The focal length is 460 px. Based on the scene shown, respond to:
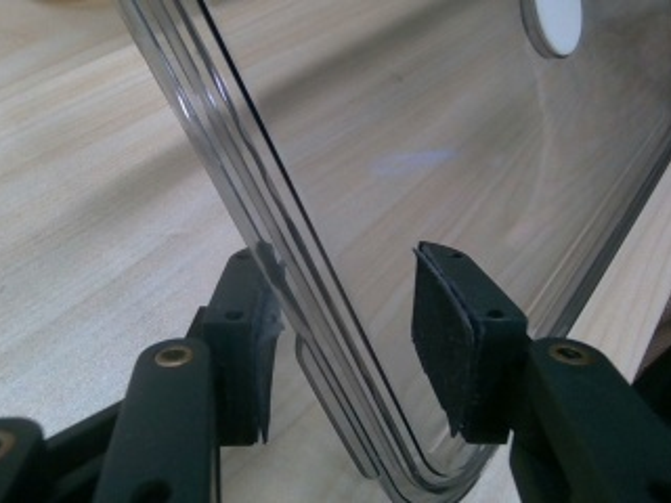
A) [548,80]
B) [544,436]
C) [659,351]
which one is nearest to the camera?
[544,436]

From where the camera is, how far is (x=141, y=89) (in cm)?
16.2

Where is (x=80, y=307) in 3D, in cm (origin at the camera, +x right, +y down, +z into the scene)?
(-7.2, 1.6, 12.3)

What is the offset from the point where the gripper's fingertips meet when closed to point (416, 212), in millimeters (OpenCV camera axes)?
(30, -23, 67)

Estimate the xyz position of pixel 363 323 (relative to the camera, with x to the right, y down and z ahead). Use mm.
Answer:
(9, 23, 148)

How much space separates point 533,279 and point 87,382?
0.541ft

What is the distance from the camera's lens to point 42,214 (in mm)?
130

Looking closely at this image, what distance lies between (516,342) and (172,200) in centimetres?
11.4

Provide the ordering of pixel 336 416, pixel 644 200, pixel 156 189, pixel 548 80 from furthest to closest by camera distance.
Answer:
pixel 548 80, pixel 644 200, pixel 156 189, pixel 336 416

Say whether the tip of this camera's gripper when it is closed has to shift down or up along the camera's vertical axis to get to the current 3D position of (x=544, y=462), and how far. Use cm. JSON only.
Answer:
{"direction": "down", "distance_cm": 2.3}

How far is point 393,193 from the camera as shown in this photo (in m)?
0.18

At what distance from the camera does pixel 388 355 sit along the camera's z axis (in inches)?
5.74

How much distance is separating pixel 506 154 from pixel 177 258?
0.16 m

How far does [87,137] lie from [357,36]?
0.435 ft

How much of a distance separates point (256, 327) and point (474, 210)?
0.14 m

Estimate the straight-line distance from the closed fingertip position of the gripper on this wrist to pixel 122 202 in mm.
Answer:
78

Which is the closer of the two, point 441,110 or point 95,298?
point 95,298

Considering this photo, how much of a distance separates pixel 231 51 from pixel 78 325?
0.410 feet

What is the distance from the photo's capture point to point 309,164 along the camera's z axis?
0.566 ft

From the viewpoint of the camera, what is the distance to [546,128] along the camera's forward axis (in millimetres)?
236

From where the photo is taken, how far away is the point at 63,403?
112 mm

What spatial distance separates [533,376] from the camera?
7.0 cm

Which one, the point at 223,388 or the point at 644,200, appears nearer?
the point at 223,388

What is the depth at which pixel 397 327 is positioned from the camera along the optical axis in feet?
0.51

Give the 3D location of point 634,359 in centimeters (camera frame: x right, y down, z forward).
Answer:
(11.4, 4.1, 18.2)

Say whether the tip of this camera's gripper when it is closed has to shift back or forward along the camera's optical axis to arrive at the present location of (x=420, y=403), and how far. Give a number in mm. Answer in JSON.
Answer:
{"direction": "forward", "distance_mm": 27}
